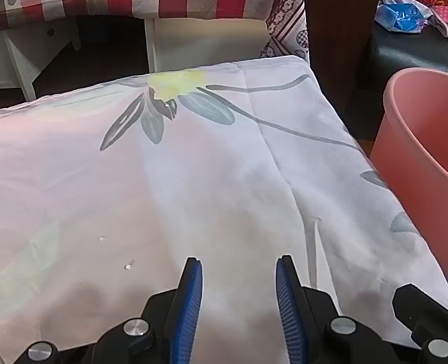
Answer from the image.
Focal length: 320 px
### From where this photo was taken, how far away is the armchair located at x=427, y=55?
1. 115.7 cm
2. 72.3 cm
2

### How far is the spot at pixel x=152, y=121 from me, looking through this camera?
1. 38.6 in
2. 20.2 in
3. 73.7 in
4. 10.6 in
4

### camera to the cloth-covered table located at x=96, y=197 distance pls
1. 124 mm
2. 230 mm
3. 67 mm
2

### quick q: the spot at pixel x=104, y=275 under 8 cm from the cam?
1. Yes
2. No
2

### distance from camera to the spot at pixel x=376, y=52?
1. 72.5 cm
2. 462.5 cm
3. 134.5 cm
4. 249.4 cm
1

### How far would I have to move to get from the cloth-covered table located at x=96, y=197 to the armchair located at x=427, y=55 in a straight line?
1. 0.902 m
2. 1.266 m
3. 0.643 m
1

